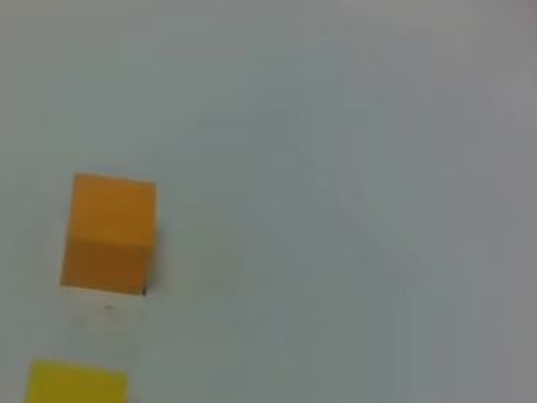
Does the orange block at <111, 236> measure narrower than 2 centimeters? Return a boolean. False
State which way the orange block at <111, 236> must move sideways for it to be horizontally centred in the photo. Right
